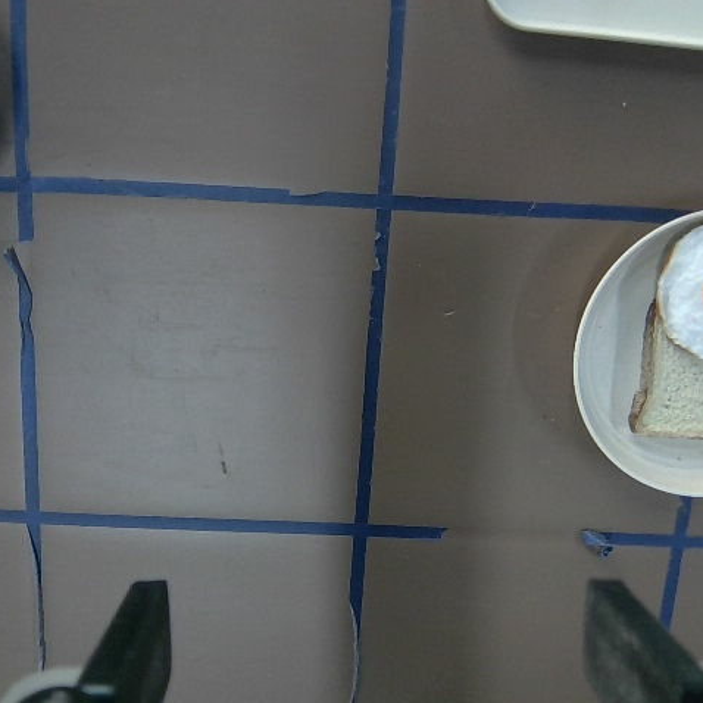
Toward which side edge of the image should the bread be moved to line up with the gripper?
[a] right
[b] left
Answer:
b
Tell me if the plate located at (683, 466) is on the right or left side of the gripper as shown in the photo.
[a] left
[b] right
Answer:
b
